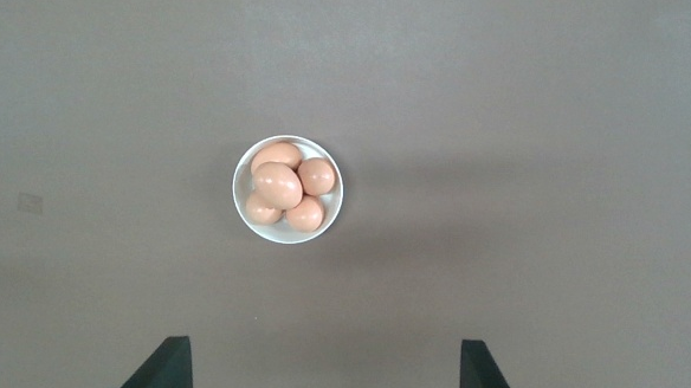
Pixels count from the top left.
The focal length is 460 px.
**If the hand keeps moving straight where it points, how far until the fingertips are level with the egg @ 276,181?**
Around 0.317m forward.

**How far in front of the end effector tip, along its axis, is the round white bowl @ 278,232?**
0.342m ahead.

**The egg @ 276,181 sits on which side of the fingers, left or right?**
left

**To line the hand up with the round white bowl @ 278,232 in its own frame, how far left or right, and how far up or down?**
Move the gripper 0.078m to the left and 0.034m down.

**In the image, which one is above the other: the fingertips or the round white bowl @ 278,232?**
The round white bowl @ 278,232 appears above the fingertips in the image.

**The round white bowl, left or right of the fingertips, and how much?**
Roughly 0.078m to the left.

